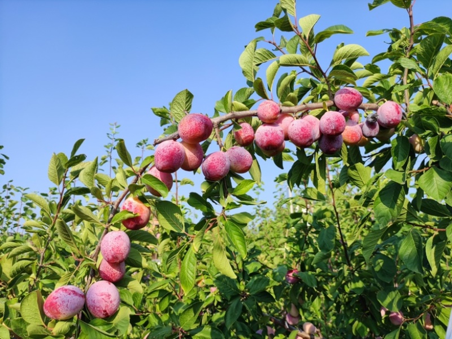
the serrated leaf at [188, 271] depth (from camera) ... 74.6 centimeters
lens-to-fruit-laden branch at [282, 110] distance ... 82.0 centimeters
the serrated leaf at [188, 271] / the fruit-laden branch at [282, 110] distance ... 26.7 centimeters
